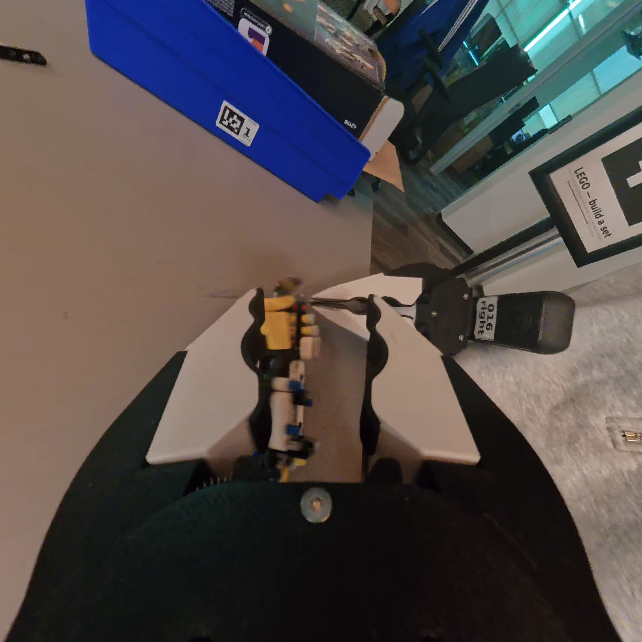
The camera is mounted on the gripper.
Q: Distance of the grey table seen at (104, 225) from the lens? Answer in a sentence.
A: From where the picture was taken, the grey table seen at (104, 225) is about 205 mm away.
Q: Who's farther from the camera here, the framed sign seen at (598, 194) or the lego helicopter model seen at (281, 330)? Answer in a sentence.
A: As for the framed sign seen at (598, 194) and the lego helicopter model seen at (281, 330), the farther away is the framed sign.
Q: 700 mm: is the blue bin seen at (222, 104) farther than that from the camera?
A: No.
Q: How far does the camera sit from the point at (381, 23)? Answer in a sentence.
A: The distance from the camera to the point at (381, 23) is 1143 mm.
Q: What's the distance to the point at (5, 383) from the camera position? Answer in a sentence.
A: The estimated depth of the point at (5, 383) from the camera is 146 mm.
